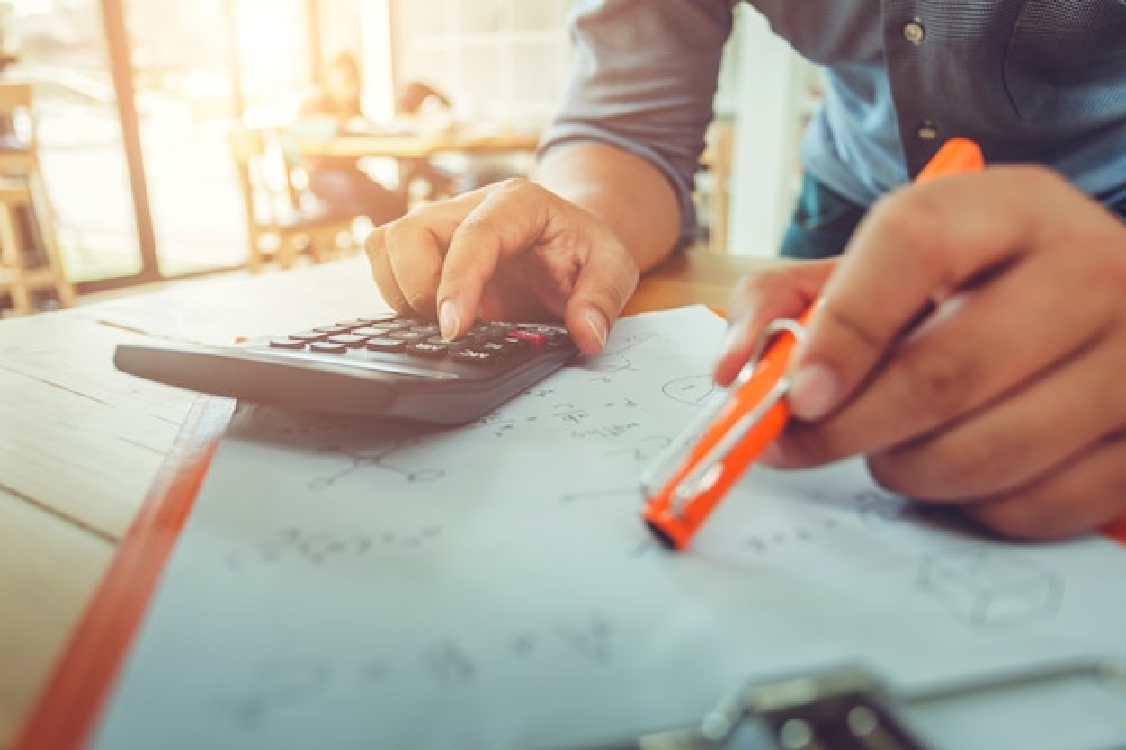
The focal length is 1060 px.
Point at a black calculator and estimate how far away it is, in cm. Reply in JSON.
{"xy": [366, 367], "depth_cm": 33.2}
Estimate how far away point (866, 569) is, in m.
0.27
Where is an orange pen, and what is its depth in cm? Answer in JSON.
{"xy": [747, 412], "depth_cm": 27.0}
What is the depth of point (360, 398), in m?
0.32
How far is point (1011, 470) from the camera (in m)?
0.27
